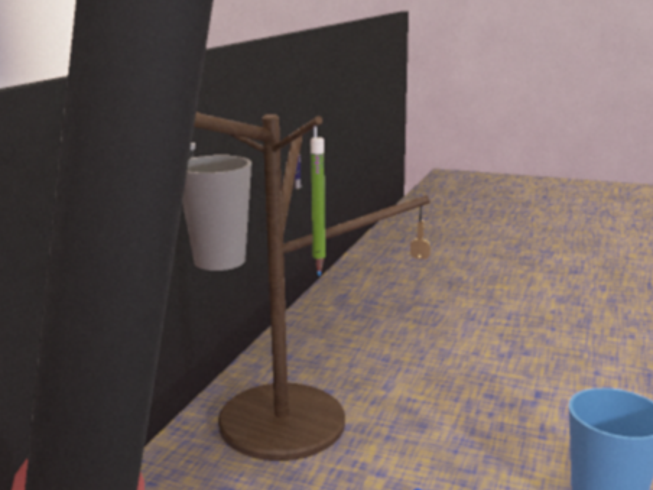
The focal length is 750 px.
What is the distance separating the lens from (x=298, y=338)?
3.610ft

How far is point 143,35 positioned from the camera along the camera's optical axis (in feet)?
1.340

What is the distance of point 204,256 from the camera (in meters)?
0.700

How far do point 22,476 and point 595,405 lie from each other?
1.742 ft

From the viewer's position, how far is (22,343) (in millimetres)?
755

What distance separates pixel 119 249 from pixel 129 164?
0.174 ft

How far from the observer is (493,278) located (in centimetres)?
131.3

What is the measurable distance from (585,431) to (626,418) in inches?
3.16

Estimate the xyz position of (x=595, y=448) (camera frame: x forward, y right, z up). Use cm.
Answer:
(68.8, 24.1, -18.3)

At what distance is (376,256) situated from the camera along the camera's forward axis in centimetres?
141.8

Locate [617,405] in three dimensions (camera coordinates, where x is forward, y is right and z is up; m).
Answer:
(0.748, 0.283, -0.156)

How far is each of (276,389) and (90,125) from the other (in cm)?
50.9

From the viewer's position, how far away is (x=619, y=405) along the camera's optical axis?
2.452 ft

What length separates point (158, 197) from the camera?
44.7 centimetres

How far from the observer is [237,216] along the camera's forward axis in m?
0.690

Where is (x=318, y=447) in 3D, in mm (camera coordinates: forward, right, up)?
(831, -9, -224)
